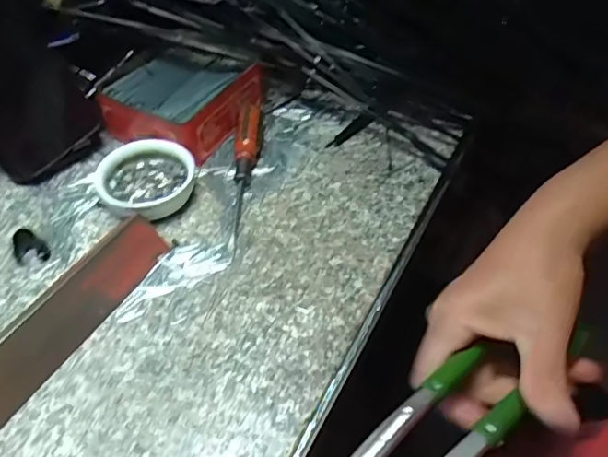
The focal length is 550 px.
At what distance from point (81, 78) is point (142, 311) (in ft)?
0.856

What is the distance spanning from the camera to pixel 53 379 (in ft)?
1.098

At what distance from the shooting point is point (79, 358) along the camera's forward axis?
0.343 metres

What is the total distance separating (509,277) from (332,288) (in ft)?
0.439

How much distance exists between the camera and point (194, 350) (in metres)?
0.348

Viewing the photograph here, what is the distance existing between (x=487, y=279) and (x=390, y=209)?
0.512ft

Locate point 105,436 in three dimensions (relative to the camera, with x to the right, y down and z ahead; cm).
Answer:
(-11.3, 11.8, 31.1)

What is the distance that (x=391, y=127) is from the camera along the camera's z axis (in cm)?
49.1

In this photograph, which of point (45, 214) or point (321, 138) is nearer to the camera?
point (45, 214)

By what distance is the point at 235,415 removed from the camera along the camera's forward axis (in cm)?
31.8

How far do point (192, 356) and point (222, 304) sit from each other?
0.137 ft

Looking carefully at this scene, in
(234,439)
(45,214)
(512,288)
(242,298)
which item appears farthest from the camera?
(45,214)

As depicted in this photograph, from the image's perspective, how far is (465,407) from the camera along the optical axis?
290 millimetres

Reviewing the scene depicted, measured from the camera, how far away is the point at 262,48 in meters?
0.486

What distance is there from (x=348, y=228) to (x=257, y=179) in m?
0.090

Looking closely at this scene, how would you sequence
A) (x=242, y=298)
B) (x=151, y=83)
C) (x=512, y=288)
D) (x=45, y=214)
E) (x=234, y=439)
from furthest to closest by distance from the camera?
(x=151, y=83) > (x=45, y=214) > (x=242, y=298) > (x=234, y=439) > (x=512, y=288)

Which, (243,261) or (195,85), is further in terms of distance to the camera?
(195,85)

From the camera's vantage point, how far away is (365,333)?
14.31 inches

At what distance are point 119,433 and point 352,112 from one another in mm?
339

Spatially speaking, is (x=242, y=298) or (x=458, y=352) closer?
(x=458, y=352)

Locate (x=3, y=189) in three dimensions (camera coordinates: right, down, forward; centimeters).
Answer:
(-24.5, -3.2, 44.4)

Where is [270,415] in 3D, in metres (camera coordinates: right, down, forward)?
(-0.020, 0.109, 0.319)

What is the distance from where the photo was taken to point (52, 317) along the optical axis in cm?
34.7
